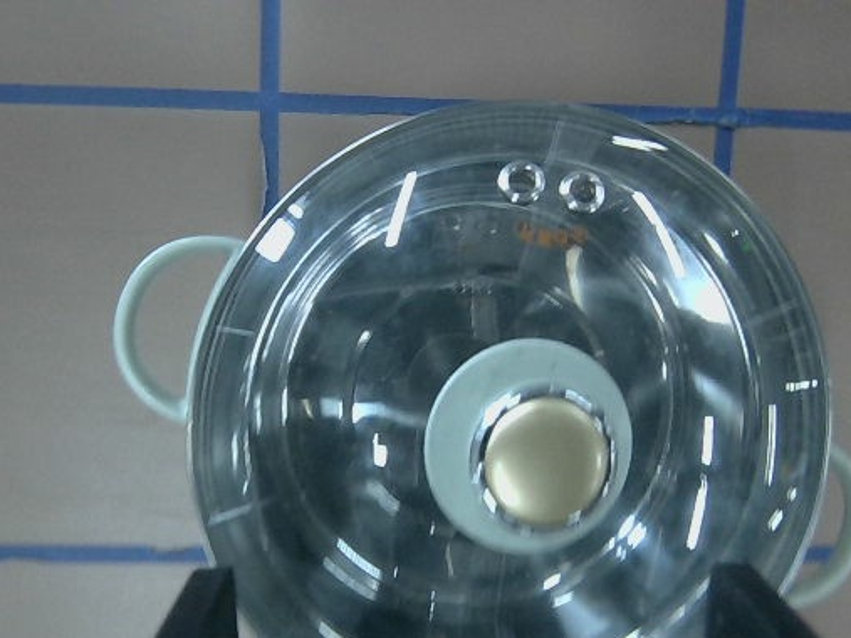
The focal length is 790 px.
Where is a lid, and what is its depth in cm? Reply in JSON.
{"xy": [509, 370], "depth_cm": 24.9}
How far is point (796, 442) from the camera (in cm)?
30.1
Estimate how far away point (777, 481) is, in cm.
30.6
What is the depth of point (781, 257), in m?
0.287
